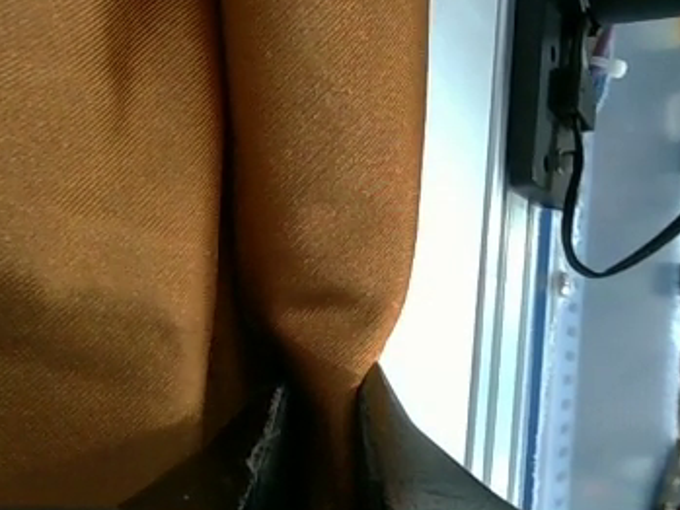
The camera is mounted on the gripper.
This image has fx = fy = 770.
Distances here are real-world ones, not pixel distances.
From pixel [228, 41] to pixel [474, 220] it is 140mm.
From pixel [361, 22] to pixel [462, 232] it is 125mm.
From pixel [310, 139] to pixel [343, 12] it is 21mm.
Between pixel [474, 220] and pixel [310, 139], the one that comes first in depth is pixel [310, 139].
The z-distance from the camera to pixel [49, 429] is 102mm.
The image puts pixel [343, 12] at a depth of 122mm.
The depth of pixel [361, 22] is 124mm.
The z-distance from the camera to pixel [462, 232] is 240mm.
